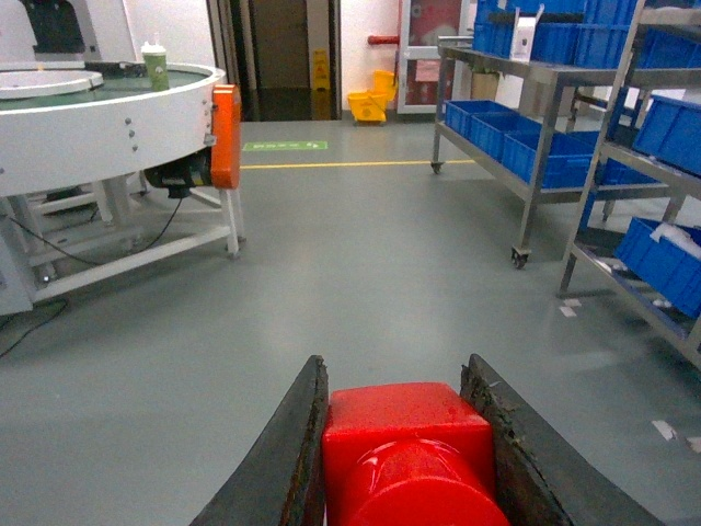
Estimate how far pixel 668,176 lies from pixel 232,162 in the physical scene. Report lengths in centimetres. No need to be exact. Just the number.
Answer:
160
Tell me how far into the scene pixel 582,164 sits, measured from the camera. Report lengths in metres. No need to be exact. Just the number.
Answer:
1.98
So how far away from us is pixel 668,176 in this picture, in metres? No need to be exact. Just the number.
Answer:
1.33
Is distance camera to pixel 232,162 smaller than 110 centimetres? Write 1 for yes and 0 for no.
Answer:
0
